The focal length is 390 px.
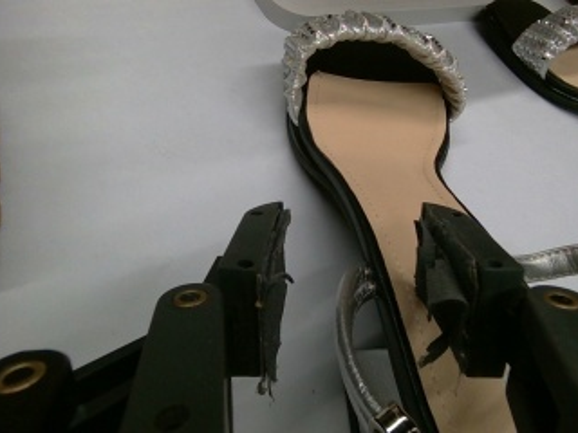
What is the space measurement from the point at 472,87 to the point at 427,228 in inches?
7.76

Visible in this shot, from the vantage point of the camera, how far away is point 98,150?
16.4cm

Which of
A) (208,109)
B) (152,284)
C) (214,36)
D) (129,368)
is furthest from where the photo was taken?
(214,36)

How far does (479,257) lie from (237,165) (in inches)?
4.77

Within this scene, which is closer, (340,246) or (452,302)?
(452,302)

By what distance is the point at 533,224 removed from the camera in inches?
7.74

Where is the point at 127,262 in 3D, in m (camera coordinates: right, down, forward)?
(-0.057, 0.016, 0.143)

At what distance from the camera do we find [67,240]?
143 millimetres

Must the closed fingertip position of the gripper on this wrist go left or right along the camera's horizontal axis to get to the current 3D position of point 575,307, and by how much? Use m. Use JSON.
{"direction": "right", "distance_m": 0.030}

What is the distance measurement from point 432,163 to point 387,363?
0.302 ft

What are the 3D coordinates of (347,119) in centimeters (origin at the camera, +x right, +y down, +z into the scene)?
(2.7, -4.5, 18.1)

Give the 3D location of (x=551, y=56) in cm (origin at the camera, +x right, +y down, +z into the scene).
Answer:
(17.6, -10.7, 24.7)

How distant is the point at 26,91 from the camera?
17.2 cm

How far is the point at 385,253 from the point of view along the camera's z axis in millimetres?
99

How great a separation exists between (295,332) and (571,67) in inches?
10.95

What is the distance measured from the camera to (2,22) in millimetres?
189

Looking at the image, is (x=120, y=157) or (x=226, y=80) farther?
(x=226, y=80)

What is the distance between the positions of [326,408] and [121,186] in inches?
4.40

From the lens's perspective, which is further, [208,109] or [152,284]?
[208,109]

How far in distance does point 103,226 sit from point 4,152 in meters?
0.049

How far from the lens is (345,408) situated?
0.430 feet

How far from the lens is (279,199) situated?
17.0cm

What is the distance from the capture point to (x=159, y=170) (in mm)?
165

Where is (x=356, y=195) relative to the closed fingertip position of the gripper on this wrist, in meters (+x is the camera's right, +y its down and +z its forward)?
(0.005, -0.015, 0.025)

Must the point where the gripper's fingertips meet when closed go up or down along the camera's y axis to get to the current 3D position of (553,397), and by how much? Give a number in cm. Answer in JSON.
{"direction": "down", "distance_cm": 1.9}

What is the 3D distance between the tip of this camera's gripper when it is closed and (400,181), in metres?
0.052

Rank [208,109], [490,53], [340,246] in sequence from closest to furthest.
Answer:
[340,246], [208,109], [490,53]
